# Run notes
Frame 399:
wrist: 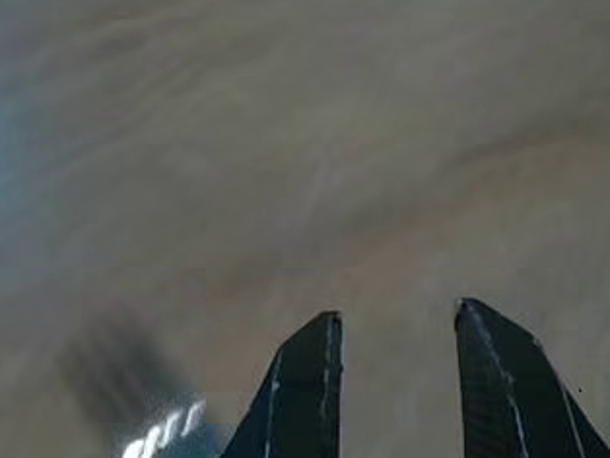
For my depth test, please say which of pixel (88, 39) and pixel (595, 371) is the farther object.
pixel (88, 39)

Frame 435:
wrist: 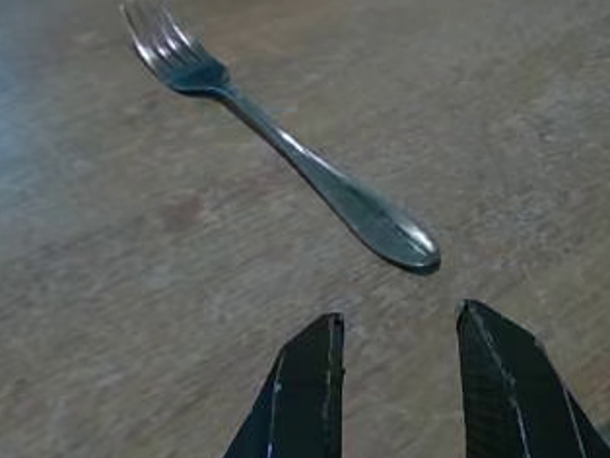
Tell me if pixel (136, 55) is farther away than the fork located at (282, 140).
yes

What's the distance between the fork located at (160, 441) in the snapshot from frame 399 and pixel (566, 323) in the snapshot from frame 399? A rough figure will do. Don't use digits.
twelve centimetres

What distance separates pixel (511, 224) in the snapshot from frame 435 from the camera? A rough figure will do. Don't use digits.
twenty-two centimetres

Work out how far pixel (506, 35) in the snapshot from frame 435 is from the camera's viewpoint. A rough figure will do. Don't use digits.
twenty-nine centimetres

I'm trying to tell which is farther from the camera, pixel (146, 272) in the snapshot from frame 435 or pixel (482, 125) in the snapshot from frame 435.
pixel (482, 125) in the snapshot from frame 435

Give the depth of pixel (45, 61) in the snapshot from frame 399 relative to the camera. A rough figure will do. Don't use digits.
thirty-three centimetres

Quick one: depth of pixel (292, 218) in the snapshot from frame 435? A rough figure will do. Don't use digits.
twenty-two centimetres

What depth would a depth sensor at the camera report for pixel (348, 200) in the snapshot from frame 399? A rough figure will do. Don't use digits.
twenty-six centimetres

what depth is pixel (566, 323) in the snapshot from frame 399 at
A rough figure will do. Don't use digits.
twenty-two centimetres

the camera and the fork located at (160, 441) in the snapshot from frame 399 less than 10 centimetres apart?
no

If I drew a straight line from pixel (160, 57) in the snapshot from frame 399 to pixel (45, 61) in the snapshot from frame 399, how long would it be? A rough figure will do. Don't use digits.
five centimetres

